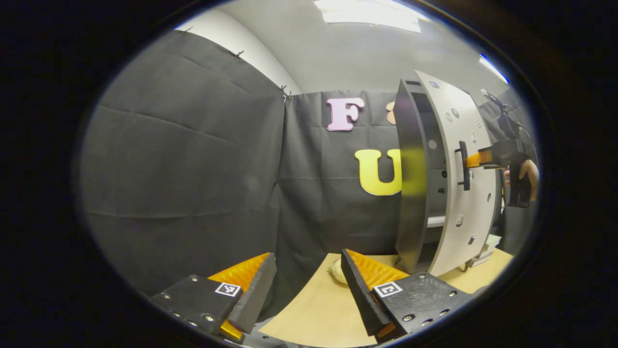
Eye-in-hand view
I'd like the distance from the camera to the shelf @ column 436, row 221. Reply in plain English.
About 15.7 in from the camera.
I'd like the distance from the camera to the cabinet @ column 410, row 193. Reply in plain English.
About 21.9 in from the camera.
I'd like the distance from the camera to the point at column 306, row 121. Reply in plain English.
About 43.1 in from the camera.
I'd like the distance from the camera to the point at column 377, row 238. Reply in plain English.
About 33.1 in from the camera.
